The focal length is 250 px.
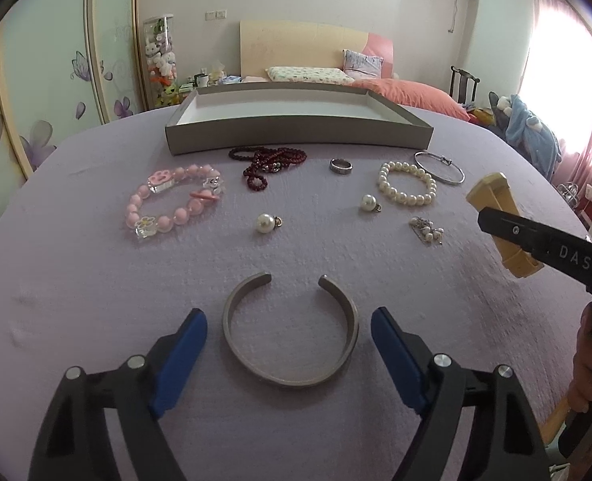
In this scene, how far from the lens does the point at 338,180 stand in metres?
0.21

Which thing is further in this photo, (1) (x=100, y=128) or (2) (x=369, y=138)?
(1) (x=100, y=128)

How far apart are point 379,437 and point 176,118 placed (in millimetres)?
347

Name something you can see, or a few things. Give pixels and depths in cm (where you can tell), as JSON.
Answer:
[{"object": "shallow grey tray", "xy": [299, 137], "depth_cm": 25.1}, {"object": "ring", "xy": [339, 165]}, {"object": "pearl bracelet", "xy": [406, 184]}, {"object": "pink quilt", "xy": [403, 92], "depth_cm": 107.7}, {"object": "thin silver bangle", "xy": [439, 167]}, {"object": "pink bead bracelet", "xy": [170, 201]}]

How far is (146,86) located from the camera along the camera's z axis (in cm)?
150.1

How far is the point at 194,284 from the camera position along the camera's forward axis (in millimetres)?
132

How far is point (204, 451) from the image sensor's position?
72 mm

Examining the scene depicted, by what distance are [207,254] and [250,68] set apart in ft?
7.17

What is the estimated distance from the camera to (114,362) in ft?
0.30

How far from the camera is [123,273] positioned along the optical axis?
0.13m

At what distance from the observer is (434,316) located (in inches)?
5.04

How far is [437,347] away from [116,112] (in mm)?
1836

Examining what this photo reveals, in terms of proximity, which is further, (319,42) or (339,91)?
(319,42)

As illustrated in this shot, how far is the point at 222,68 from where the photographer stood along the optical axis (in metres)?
1.67

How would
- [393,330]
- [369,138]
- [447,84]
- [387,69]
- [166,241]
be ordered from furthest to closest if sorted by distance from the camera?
[447,84] > [387,69] > [369,138] > [166,241] > [393,330]

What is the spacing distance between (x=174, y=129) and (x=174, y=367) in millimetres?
229

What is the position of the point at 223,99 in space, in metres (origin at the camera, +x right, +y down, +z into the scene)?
(-0.124, -0.244, 0.361)

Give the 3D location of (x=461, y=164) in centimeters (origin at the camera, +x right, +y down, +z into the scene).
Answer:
(24.3, -11.4, 28.8)
